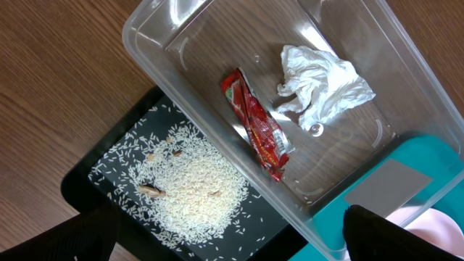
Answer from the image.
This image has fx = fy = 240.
**Question:** Can you see whether the tissue or the red snack wrapper is farther from the camera?
(A) the red snack wrapper
(B) the tissue
**Answer:** (A) the red snack wrapper

**Question:** How long is the red snack wrapper, as best you can tell?
(A) 8.3 inches
(B) 5.1 inches
**Answer:** (B) 5.1 inches

**Question:** What distance is the black tray from the camera at?
(A) 18.8 inches
(B) 7.2 inches
(C) 4.4 inches
(D) 11.6 inches
**Answer:** (D) 11.6 inches

**Question:** Please determine how far apart the black tray at (84, 194) and the tissue at (326, 83) are.
(A) 18.3 inches
(B) 12.5 inches
(C) 26.6 inches
**Answer:** (B) 12.5 inches

